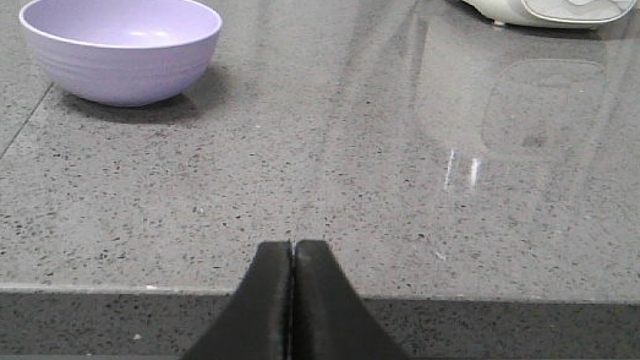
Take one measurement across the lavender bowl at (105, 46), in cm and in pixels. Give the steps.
Actual size ≈ 11.6 cm
Edge pixels: (28, 42), (212, 53)
Size in pixels = √((212 - 28)² + (53 - 42)²) = 184 px
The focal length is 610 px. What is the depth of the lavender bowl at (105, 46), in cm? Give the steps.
Distance from the camera = focal length × actual size / size in pixels = 610 × 11.6 / 184 = 38.5 cm
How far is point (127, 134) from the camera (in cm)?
39.5
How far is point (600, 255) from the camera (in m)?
0.33
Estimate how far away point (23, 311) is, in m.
0.27
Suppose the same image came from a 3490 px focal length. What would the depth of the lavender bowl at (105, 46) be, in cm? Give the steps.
Distance from the camera = focal length × actual size / size in pixels = 3490 × 11.6 / 184 = 220.0 cm
